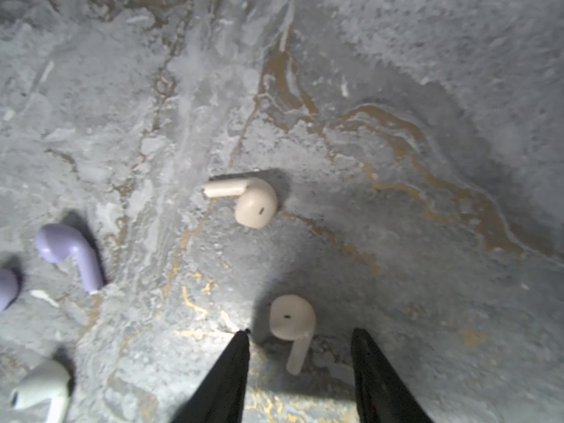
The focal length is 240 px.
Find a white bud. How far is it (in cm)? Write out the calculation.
Pixel: (43, 385)
Edges: (24, 378), (69, 405)
Size in pixels = √((69 - 24)² + (405 - 378)²) = 52 px
Actual size ≈ 2.4 cm
Depth = focal length × actual size / size in pixels = 240 × 2.4 / 52 = 11.1 cm
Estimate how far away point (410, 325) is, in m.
0.098
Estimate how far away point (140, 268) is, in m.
0.106
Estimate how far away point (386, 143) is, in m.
0.096
